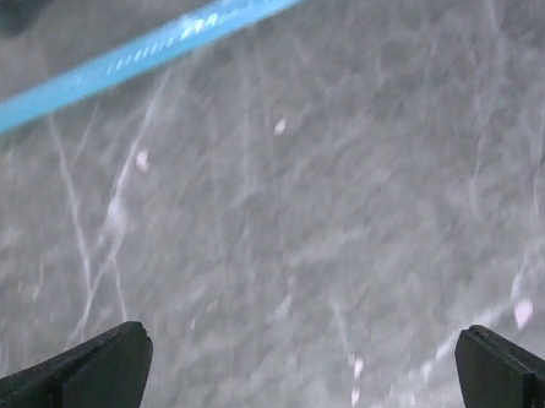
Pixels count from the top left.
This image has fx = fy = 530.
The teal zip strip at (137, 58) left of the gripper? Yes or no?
Yes.
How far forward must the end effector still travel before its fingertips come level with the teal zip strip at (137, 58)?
Approximately 16.4 centimetres.
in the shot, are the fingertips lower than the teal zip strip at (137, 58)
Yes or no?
Yes.
